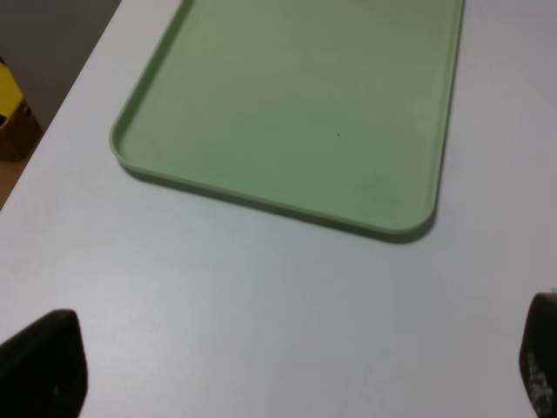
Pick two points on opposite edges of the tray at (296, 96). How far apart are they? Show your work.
Actual size ≈ 27.0 cm
Edge pixels: (139, 80), (446, 123)
Size in pixels = √((446 - 139)² + (123 - 80)²) = 310 px
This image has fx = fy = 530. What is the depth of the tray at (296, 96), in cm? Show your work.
Distance from the camera = focal length × actual size / size in pixels = 530 × 27.0 / 310 = 46.2 cm
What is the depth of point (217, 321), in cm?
36.7
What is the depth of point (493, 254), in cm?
39.7
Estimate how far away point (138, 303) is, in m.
0.374
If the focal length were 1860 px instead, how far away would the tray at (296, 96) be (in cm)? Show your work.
Distance from the camera = focal length × actual size / size in pixels = 1860 × 27.0 / 310 = 162.0 cm
